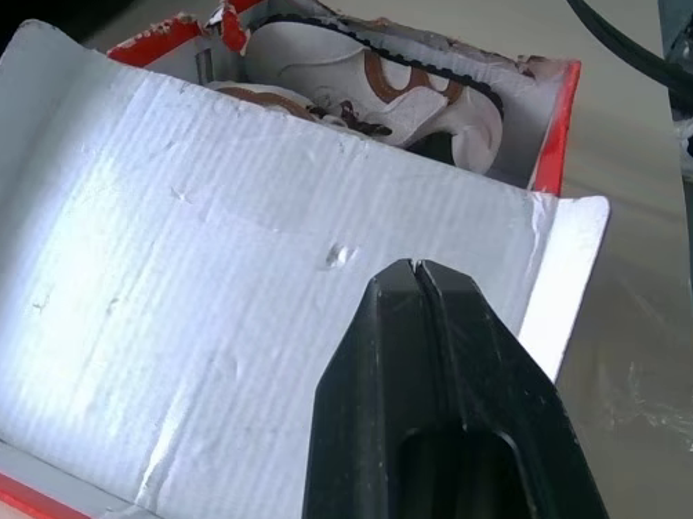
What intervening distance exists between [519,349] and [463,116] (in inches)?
6.67

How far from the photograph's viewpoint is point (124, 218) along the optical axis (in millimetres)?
168

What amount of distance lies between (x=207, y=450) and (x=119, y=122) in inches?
4.27

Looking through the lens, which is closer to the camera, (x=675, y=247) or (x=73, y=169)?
(x=73, y=169)

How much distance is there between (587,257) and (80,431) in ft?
0.479

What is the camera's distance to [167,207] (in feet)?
0.552

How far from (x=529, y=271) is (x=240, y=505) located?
102 millimetres

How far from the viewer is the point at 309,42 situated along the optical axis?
9.49 inches

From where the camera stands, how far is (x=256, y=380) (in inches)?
5.84

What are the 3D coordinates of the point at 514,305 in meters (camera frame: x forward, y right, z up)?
(0.155, 0.049, -0.013)

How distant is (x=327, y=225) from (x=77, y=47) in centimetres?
10.8

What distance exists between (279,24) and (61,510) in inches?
8.00

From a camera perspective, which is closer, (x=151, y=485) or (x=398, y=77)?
(x=151, y=485)

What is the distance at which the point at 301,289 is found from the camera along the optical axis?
15.7 centimetres

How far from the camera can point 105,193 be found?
0.564 feet

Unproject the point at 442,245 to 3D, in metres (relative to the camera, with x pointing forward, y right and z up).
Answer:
(0.161, 0.029, 0.004)

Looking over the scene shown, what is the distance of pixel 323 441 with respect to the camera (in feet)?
0.203

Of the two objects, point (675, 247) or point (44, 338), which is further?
point (675, 247)

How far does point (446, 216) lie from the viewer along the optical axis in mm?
164

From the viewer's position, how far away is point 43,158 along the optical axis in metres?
0.179

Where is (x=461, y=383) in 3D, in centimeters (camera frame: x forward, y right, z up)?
(6.1, 1.3, -1.4)
